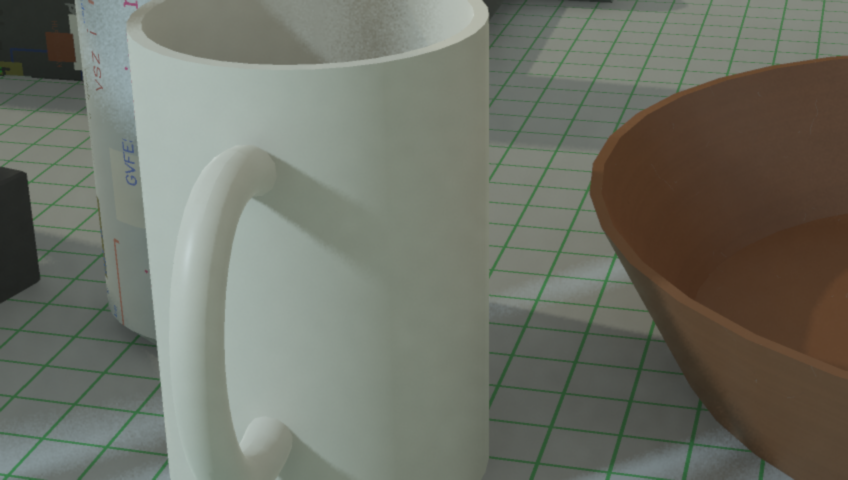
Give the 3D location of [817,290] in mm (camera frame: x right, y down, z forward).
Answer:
(108, 14, 428)

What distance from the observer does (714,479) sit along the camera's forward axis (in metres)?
0.350

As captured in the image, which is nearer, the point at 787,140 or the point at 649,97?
the point at 787,140

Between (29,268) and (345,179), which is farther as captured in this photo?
(29,268)

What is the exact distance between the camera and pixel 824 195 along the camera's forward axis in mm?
475

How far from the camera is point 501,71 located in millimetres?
624

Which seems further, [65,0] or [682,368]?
[65,0]

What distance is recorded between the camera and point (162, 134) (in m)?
0.305

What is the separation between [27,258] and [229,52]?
124 millimetres

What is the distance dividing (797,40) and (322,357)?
40.2 cm

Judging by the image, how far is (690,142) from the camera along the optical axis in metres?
0.450

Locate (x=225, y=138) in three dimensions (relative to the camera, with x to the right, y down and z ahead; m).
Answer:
(-0.038, -0.019, 0.295)

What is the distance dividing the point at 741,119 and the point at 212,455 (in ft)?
0.782

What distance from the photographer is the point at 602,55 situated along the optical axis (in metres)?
0.641

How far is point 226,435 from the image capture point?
0.282 meters

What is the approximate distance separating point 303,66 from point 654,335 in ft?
0.528

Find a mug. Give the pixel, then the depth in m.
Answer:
[317,234], 0.300 m

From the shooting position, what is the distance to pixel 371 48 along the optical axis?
1.170 ft
